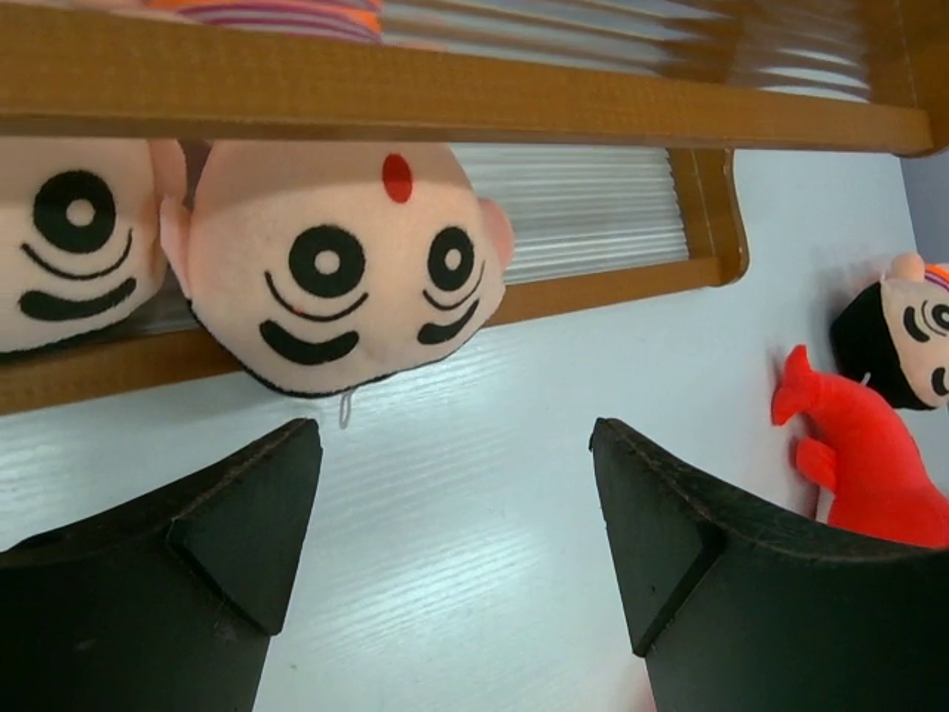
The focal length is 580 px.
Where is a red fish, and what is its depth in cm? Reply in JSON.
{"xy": [865, 459], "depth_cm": 43.4}
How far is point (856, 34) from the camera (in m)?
0.313
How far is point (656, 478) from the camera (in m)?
0.099
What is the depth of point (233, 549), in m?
0.098
